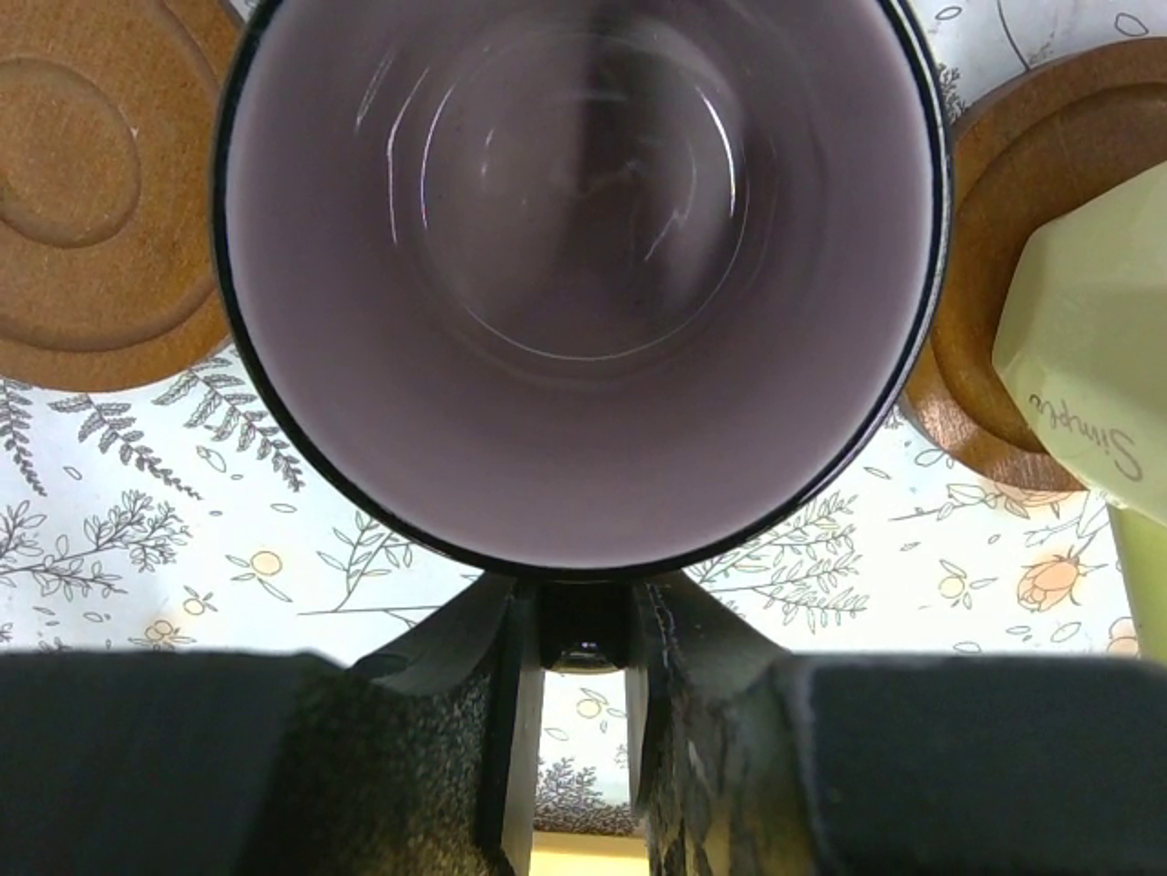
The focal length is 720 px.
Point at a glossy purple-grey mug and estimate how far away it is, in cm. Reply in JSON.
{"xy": [580, 272], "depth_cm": 16.4}
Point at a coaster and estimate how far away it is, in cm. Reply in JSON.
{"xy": [112, 81], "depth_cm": 15.7}
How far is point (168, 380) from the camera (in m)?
0.187
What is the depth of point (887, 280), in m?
0.092
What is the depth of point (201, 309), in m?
0.171
